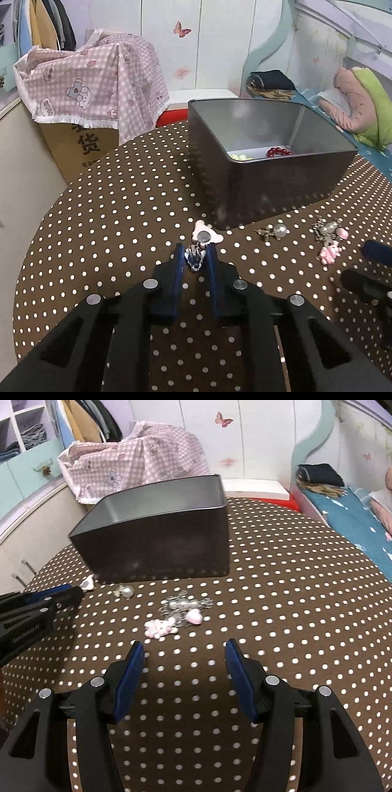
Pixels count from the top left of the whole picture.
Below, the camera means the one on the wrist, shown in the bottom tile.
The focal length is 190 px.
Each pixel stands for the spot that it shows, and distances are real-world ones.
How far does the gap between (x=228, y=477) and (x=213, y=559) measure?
1418 mm

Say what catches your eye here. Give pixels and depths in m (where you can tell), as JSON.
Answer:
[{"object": "bed", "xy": [367, 520]}, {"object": "pink bear charm", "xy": [161, 628], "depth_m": 0.138}]

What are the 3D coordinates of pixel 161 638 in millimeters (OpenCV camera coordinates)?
(-27, 33, 140)

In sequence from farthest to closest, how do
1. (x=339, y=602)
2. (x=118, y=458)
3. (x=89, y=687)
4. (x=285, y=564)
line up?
(x=118, y=458), (x=285, y=564), (x=339, y=602), (x=89, y=687)

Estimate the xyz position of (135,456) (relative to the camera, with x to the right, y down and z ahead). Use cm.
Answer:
(-21.9, -54.2, 54.0)

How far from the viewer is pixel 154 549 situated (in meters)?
0.149

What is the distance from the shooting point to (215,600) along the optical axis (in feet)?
0.512

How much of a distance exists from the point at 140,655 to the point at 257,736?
92 millimetres

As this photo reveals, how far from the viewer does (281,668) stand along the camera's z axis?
0.113m

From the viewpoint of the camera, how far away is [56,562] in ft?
0.807

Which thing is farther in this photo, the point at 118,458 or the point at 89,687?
the point at 118,458

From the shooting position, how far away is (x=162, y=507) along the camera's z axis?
8.25 inches

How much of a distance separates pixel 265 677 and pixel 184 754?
0.237ft

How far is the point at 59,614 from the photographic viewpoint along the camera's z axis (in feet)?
0.559

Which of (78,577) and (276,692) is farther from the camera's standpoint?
(78,577)

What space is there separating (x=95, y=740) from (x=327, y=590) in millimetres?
196

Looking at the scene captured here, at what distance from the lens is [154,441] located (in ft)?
1.814

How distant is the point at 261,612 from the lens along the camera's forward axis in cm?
14.2
